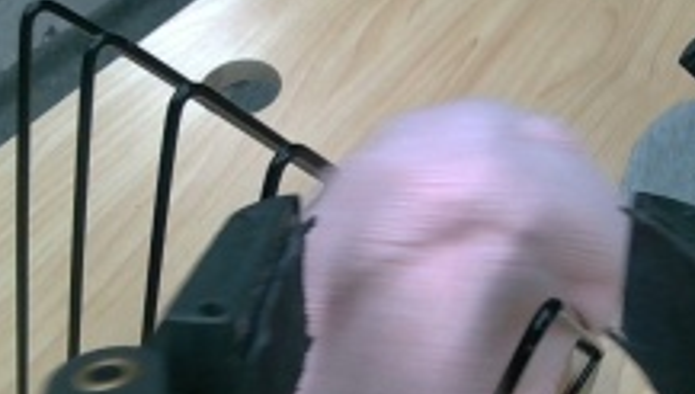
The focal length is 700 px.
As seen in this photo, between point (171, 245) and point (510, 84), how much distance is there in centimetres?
21.1

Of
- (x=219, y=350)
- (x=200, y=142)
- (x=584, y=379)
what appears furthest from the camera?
(x=200, y=142)

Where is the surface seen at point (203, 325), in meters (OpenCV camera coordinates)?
(-0.014, 0.013, 0.071)

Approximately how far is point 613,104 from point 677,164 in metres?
0.06

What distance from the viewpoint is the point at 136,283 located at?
344 mm

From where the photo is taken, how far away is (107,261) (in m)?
0.35

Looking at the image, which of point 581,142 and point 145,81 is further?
point 145,81

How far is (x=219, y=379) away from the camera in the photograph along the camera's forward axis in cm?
7.1

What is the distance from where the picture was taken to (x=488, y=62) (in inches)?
16.47

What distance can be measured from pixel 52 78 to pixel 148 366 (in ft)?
4.59

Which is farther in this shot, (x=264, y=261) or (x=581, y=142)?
(x=581, y=142)

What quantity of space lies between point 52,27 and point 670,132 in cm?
134.7

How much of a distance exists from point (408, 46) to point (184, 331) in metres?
0.38

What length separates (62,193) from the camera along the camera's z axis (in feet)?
1.26

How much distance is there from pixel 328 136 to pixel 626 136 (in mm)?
165

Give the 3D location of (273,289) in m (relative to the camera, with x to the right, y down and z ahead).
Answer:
(-0.008, 0.011, 0.081)

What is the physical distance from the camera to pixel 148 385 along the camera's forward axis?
0.219 ft

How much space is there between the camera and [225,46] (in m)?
0.45

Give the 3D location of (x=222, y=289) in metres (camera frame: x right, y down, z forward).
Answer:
(-0.014, 0.010, 0.077)

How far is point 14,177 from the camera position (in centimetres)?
39.3

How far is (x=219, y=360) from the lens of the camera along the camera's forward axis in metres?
0.07

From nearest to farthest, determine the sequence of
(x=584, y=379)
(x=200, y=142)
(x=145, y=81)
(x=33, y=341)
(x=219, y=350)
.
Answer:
(x=219, y=350) → (x=584, y=379) → (x=33, y=341) → (x=200, y=142) → (x=145, y=81)

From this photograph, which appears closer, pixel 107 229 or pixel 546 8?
pixel 107 229
